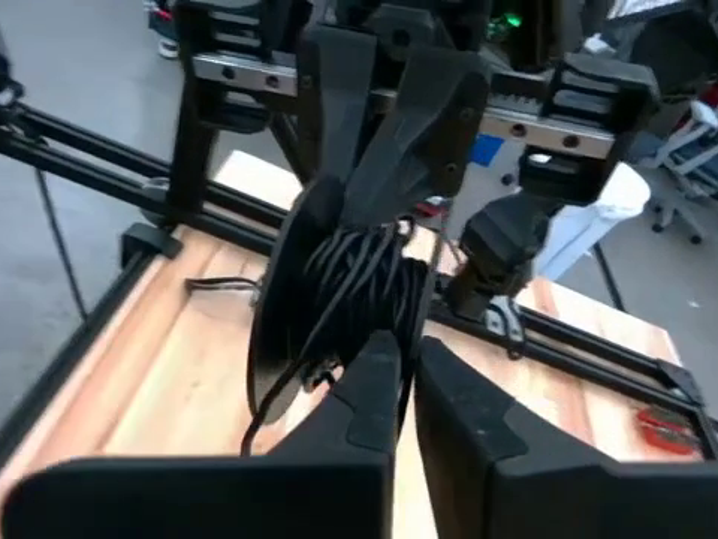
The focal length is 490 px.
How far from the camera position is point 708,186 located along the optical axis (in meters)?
3.137

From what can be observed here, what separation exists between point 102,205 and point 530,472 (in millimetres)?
1709

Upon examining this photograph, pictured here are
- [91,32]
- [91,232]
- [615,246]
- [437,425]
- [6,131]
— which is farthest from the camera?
[615,246]

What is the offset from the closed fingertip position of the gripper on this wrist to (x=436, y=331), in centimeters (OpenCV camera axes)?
(8.5, 5.8, 49.1)

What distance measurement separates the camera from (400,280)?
0.381ft

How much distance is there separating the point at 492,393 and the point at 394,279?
0.147 feet

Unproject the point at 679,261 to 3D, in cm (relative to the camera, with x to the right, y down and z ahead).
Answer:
(200.9, -5.2, 300.4)

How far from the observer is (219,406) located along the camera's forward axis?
43.0 cm

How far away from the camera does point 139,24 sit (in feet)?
7.926

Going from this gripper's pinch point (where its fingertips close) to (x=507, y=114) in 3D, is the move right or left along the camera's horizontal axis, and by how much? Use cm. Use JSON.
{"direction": "right", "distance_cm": 4.5}

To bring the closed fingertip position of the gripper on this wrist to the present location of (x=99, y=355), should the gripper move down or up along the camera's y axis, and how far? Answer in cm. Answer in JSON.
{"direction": "down", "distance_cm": 5.6}

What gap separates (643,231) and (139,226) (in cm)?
331.9

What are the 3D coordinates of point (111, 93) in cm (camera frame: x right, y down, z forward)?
(-100.0, -71.1, 195.0)

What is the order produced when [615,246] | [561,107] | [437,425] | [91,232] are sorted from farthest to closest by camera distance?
[615,246]
[91,232]
[561,107]
[437,425]

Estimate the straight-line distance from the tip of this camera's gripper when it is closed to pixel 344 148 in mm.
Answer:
74

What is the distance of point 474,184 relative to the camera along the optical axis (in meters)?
2.632

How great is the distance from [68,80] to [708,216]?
4.260 meters

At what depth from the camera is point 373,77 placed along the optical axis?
16.6cm

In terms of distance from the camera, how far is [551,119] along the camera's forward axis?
0.182m

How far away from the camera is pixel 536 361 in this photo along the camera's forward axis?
0.630m

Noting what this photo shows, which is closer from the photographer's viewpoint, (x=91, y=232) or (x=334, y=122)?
(x=334, y=122)

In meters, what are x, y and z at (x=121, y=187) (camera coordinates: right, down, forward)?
(-0.268, -0.092, 0.547)

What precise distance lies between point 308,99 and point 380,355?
12.0cm

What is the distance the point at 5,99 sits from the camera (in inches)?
21.01

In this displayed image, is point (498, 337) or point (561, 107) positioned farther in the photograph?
point (498, 337)

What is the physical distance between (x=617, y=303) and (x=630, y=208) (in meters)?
0.924

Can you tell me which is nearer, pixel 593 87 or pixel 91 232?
pixel 593 87
